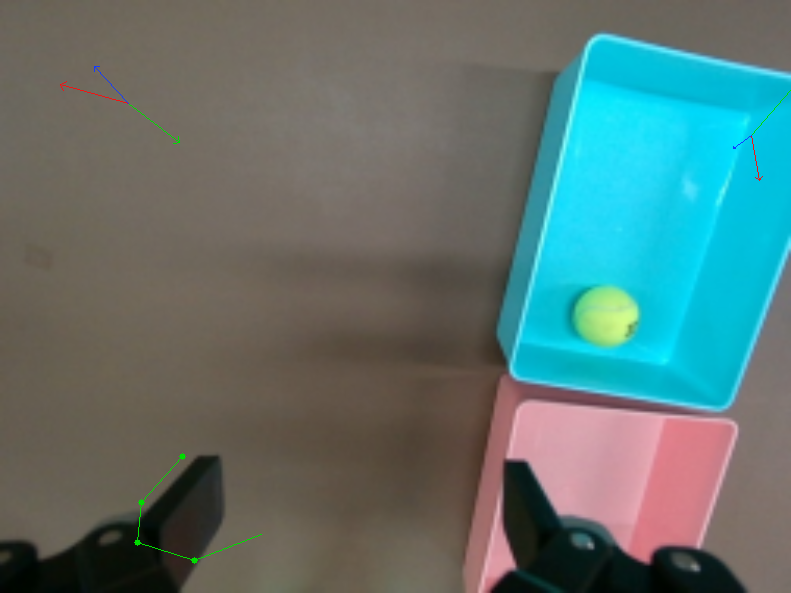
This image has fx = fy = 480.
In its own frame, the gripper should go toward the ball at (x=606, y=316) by 234 millimeters to the right and 1 millimeter up.
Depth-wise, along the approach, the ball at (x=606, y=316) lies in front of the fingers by 340 millimeters.
